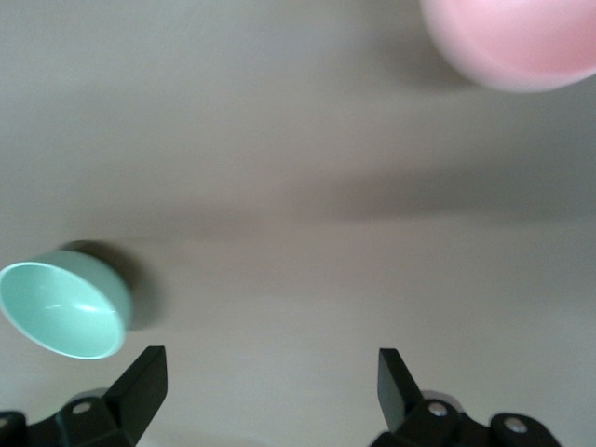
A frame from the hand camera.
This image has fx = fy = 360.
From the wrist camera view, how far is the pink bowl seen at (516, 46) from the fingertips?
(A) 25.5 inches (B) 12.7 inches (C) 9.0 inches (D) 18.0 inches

C

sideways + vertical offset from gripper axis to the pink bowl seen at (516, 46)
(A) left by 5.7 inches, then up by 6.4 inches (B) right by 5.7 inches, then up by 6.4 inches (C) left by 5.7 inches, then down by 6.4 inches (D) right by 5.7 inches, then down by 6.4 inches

B

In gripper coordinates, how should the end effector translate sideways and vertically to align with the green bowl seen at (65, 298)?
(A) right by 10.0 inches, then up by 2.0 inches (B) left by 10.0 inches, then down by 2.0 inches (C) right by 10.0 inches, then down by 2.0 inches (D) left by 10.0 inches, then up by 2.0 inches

B

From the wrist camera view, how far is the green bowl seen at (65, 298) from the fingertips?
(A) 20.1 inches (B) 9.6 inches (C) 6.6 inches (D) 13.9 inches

D

